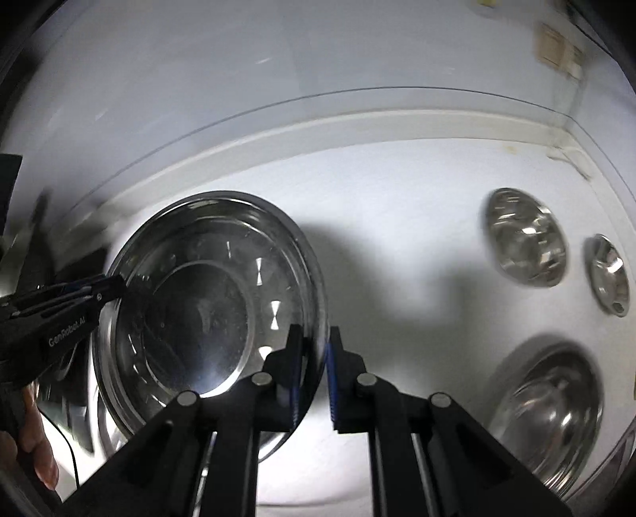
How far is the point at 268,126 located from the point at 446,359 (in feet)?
1.29

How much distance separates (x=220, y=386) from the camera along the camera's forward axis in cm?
14.1

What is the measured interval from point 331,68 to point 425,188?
0.21 metres

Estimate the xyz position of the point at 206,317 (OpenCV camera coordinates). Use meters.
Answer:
(-0.076, 0.034, 0.158)

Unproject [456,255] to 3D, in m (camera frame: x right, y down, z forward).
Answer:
(0.171, -0.016, 0.253)

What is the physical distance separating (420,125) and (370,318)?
30.8 cm

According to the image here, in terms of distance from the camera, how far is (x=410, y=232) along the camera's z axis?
27.7cm

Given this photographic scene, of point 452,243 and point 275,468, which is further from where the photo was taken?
point 452,243

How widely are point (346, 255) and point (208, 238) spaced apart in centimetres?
15.9

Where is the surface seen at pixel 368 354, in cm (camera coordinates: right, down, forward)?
(5.5, 8.5, 22.8)

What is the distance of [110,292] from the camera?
0.15 m

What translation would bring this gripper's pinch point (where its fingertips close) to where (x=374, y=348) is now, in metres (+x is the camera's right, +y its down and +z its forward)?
(0.060, 0.043, 0.100)

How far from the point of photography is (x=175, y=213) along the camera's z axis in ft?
0.56

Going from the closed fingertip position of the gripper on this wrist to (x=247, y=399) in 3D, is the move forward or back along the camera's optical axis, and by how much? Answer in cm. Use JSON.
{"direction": "back", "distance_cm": 6.4}

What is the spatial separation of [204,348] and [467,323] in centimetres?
25.2

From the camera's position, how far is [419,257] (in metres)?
0.26

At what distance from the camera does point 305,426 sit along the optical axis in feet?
0.67

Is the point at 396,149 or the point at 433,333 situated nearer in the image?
the point at 433,333

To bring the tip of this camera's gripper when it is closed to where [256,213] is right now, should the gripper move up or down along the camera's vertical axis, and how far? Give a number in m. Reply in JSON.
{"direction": "up", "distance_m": 0.074}

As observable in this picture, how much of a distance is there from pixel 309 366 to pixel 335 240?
0.20 metres

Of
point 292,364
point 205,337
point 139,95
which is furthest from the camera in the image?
point 139,95

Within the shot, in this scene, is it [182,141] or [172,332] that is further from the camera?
[182,141]

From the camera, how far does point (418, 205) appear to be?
0.29m

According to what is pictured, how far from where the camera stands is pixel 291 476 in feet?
0.60

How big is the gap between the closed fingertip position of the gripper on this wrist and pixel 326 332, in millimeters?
19

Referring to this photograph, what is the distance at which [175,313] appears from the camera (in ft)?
0.53

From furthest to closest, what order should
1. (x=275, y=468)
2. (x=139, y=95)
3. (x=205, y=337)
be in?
(x=139, y=95) → (x=275, y=468) → (x=205, y=337)
